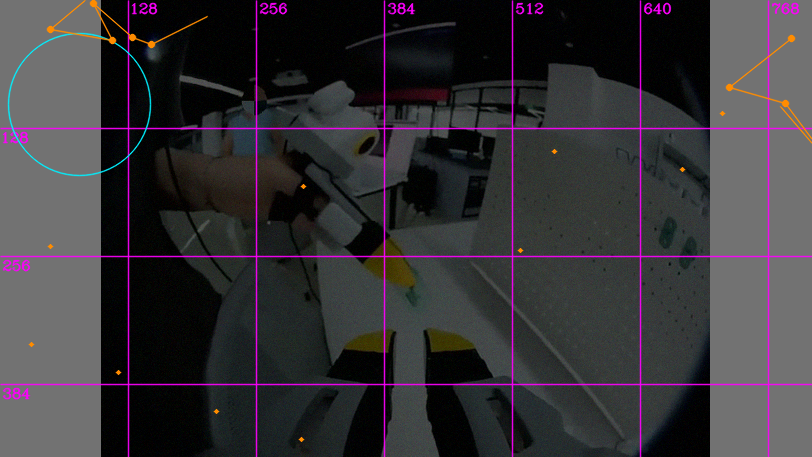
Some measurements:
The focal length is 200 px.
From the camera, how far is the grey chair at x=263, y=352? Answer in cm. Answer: The grey chair at x=263, y=352 sits about 17.3 centimetres away.
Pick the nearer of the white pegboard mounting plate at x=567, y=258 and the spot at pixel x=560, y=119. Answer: Should be the white pegboard mounting plate at x=567, y=258.
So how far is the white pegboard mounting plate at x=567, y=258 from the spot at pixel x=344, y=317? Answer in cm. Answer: Roughly 42.4 centimetres.
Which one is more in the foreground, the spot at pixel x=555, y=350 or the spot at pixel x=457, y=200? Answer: The spot at pixel x=555, y=350 is in front.
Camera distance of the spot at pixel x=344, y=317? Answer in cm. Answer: About 35.0 centimetres from the camera.
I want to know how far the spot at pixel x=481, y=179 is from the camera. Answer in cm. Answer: Around 225.0 centimetres.
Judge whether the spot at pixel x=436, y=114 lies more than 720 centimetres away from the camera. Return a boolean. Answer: false
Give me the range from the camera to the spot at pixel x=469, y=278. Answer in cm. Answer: The spot at pixel x=469, y=278 sits about 48.5 centimetres away.
